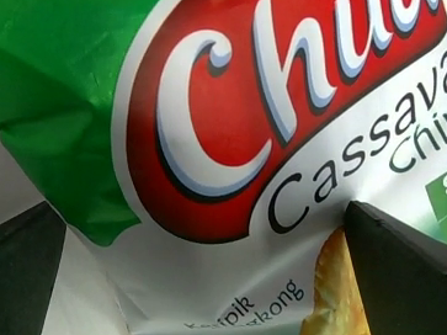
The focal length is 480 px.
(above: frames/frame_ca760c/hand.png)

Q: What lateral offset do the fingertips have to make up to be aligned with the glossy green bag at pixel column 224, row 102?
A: Right by 0.4 centimeters.
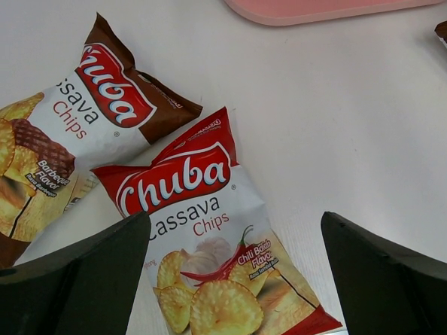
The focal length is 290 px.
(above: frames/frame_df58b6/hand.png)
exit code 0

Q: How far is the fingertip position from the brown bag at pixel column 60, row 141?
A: 24.0 centimeters.
